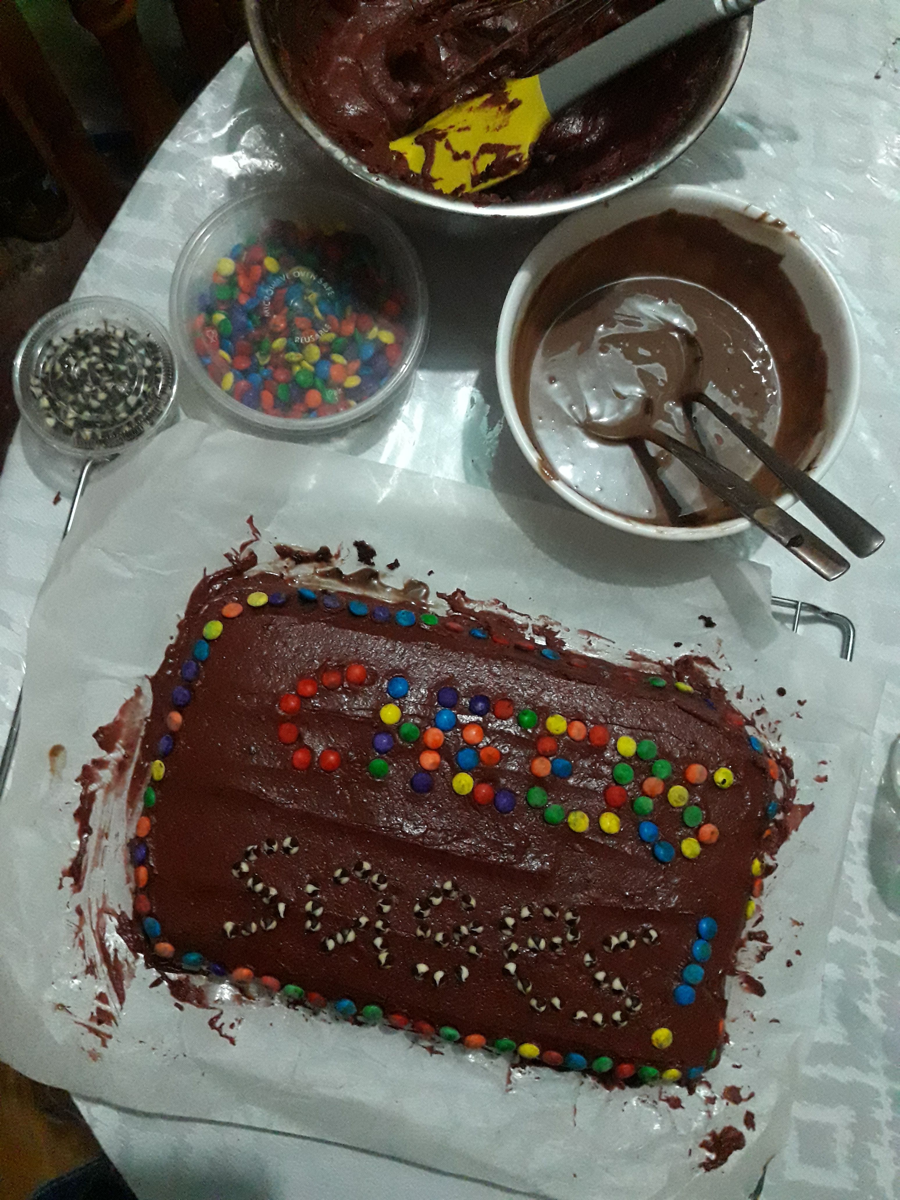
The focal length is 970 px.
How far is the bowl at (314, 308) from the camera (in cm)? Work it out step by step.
Endpoints: (169, 308), (428, 308)
Actual span: about 12.5 cm
Span in the image = 428 - 169 = 259 px
Depth = focal length * actual span / span in the image = 970 * 12.5 / 259 = 46.8 cm
